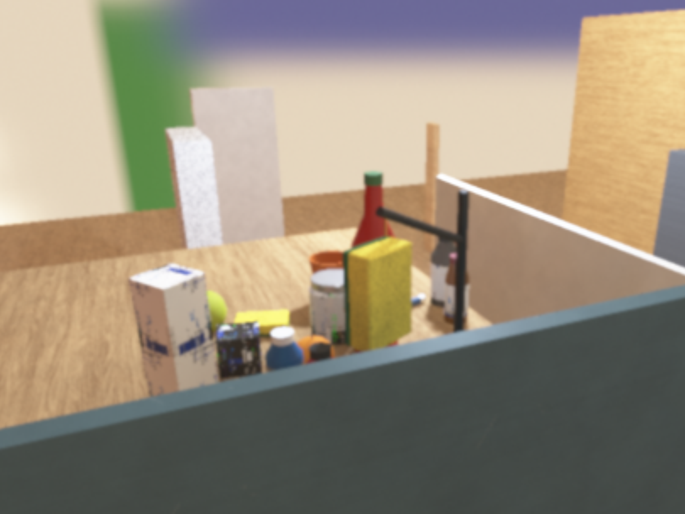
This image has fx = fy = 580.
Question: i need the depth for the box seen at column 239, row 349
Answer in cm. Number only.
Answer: 91.2

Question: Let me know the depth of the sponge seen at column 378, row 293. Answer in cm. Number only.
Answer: 52.8

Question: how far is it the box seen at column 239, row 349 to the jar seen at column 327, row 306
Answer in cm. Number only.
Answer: 16.1

